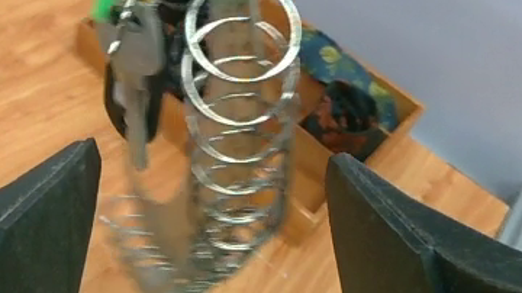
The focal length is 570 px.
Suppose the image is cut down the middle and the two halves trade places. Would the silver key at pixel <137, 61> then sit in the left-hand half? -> no
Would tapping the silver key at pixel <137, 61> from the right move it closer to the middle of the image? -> no
